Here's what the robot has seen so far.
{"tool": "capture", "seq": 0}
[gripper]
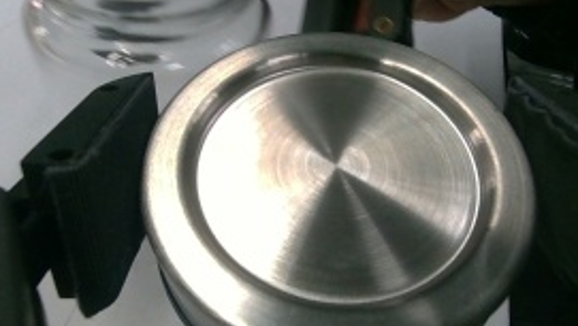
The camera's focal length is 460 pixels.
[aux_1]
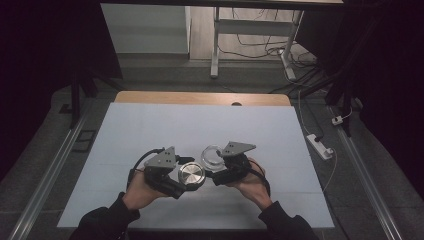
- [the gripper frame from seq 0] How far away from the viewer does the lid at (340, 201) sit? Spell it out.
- eight centimetres
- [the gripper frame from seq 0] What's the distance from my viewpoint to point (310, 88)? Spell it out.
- nine centimetres
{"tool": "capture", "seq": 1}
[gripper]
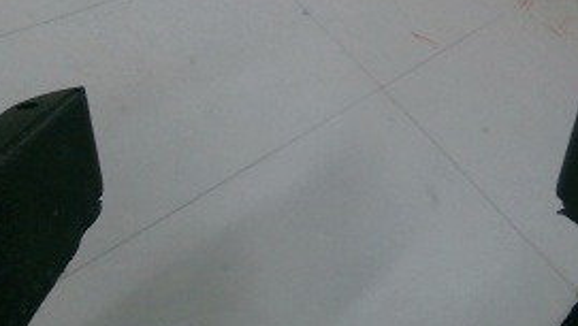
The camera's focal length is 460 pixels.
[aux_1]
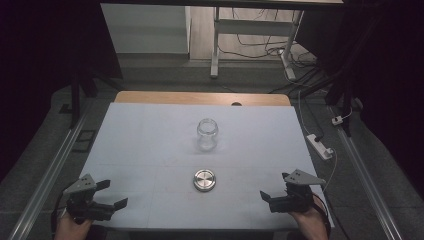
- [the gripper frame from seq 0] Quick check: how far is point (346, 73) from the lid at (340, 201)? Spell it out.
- three centimetres
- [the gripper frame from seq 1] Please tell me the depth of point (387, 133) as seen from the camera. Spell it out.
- eighteen centimetres
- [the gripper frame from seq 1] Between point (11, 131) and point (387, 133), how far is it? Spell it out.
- fourteen centimetres
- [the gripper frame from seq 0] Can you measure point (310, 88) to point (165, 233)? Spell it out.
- four centimetres
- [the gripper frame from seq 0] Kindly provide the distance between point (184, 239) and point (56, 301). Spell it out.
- eighteen centimetres
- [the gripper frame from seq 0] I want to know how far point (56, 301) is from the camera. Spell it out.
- twenty-two centimetres
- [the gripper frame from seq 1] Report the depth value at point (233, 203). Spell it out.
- fifteen centimetres
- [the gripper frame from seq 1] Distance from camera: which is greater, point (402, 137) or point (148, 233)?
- point (402, 137)
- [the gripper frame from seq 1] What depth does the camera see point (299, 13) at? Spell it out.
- twenty-one centimetres
